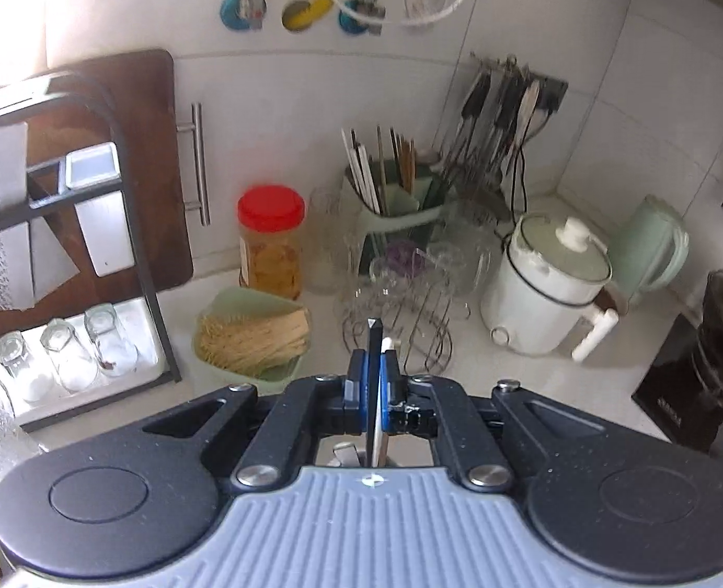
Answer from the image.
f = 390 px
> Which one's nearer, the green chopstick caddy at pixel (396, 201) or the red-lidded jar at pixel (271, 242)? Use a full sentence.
Between the green chopstick caddy at pixel (396, 201) and the red-lidded jar at pixel (271, 242), the one closer to the camera is the red-lidded jar.
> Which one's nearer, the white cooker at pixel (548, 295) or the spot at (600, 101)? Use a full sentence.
Between the white cooker at pixel (548, 295) and the spot at (600, 101), the one closer to the camera is the white cooker at pixel (548, 295).
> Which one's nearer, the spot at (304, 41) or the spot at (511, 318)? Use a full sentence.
Between the spot at (304, 41) and the spot at (511, 318), the one closer to the camera is the spot at (304, 41).
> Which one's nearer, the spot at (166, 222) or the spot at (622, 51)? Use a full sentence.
Between the spot at (166, 222) and the spot at (622, 51), the one closer to the camera is the spot at (166, 222).
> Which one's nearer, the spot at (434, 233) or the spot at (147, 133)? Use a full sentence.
Between the spot at (434, 233) and the spot at (147, 133), the one closer to the camera is the spot at (147, 133).
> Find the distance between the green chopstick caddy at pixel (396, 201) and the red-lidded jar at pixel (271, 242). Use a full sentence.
The straight-line distance between the green chopstick caddy at pixel (396, 201) and the red-lidded jar at pixel (271, 242) is 0.213 metres.
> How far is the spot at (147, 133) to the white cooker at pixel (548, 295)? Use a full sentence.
Between the spot at (147, 133) and the white cooker at pixel (548, 295), the distance is 0.557 metres.
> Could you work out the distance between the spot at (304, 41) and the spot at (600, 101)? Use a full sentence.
The spot at (304, 41) and the spot at (600, 101) are 0.919 metres apart.
